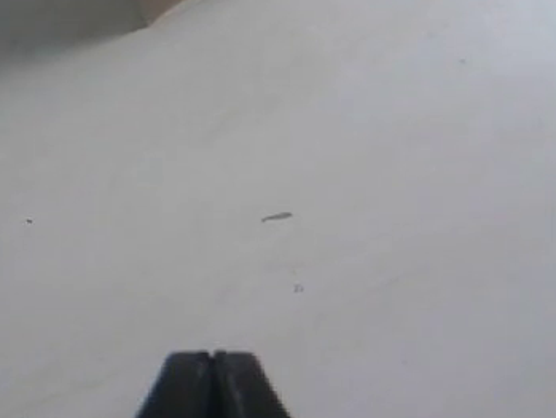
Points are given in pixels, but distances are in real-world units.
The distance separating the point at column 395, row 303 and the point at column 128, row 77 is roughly 15.5 centimeters.
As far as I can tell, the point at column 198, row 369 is 10.8 centimeters from the camera.
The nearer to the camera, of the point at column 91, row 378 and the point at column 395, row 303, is the point at column 91, row 378.
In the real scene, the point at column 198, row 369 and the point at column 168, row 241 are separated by 20.9 centimeters, point to point.
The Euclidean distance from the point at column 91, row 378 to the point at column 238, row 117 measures 12.1 centimeters.
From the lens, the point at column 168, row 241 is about 31.4 centimeters away.
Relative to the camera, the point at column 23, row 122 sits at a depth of 29.0 centimeters.
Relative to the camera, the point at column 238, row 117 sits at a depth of 32.5 centimeters.
